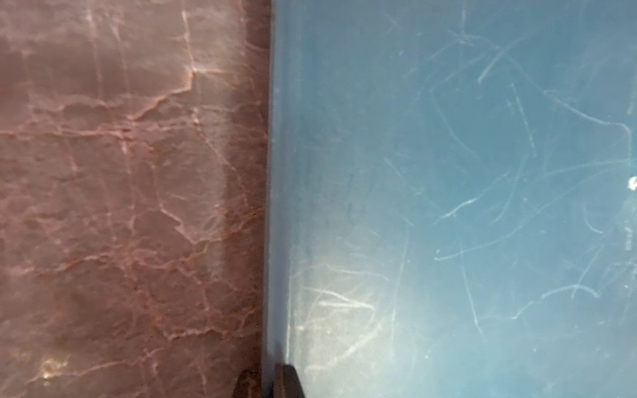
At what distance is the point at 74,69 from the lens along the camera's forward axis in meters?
0.07

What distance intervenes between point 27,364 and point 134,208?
0.04 meters

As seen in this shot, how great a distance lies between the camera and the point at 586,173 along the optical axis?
12.4 cm

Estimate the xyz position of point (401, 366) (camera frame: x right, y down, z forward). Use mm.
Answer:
(24, 48, 110)

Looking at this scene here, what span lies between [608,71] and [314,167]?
9.9 cm

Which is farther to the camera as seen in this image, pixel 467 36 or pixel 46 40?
pixel 467 36

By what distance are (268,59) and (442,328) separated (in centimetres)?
9.2

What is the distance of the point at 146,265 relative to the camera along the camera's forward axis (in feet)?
0.27

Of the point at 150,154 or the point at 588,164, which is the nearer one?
the point at 150,154

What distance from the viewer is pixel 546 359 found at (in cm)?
13.0

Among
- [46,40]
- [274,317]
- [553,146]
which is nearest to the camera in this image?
[46,40]

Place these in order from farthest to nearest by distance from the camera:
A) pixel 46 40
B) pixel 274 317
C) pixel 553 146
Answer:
pixel 553 146
pixel 274 317
pixel 46 40

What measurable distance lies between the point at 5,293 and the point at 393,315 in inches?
4.04

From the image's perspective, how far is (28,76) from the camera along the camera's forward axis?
68 mm

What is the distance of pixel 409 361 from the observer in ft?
0.36

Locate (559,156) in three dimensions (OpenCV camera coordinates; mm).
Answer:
(74, -13, 119)

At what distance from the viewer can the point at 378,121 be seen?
3.78 inches

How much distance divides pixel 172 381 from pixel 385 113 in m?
0.09

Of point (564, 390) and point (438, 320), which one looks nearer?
point (438, 320)

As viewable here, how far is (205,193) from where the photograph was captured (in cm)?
8.6

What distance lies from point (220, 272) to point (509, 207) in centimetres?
9.0

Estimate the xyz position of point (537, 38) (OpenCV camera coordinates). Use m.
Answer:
(0.062, -0.044, 0.109)

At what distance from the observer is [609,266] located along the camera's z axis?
0.439 feet
